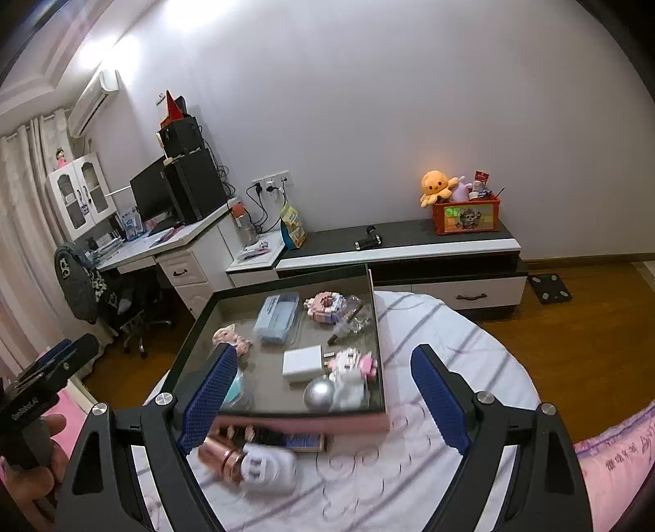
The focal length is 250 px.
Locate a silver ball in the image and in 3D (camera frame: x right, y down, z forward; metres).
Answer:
[319,394], at (-0.003, 0.116, 0.238)

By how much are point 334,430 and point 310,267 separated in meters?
0.988

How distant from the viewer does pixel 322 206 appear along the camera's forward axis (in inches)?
54.69

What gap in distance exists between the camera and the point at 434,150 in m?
1.054

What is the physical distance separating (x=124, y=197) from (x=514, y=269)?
2908 millimetres

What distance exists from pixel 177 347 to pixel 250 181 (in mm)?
1247

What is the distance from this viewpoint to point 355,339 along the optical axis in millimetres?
337

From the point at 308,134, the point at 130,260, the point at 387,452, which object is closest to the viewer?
the point at 387,452

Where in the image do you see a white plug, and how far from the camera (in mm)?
(267, 468), 175 mm

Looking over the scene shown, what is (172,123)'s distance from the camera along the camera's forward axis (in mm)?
960

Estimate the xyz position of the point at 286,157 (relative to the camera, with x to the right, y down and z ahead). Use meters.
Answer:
(-0.199, -0.672, 1.261)

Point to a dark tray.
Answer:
(379,340)

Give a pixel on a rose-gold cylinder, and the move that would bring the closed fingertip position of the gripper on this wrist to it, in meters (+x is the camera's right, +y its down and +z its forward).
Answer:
(220, 454), offset (-0.105, 0.142, 0.068)

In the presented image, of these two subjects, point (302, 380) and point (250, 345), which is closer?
point (302, 380)

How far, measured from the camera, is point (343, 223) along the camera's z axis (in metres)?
1.418

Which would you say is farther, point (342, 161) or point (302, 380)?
point (342, 161)

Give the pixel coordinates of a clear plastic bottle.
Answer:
(349,316)

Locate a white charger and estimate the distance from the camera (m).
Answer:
[302,364], 0.296 m

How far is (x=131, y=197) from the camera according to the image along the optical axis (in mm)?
1683

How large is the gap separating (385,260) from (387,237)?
0.197 m

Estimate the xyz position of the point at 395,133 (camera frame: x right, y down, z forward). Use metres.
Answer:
(0.358, -0.726, 1.057)

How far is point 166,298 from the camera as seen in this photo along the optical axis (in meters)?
2.136

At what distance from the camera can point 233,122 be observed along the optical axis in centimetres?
117.7
